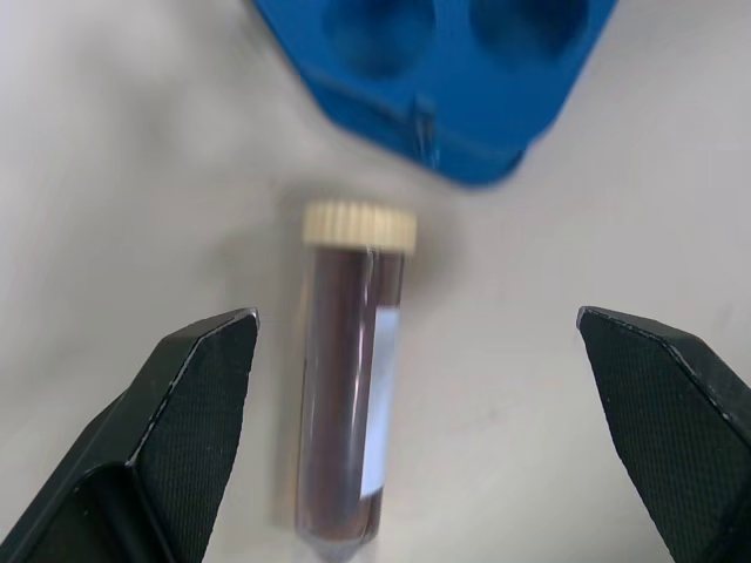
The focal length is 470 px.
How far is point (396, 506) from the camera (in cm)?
16.1
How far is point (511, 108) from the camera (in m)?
0.119
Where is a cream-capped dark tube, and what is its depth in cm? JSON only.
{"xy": [358, 243], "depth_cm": 13.1}
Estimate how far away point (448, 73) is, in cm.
11.9
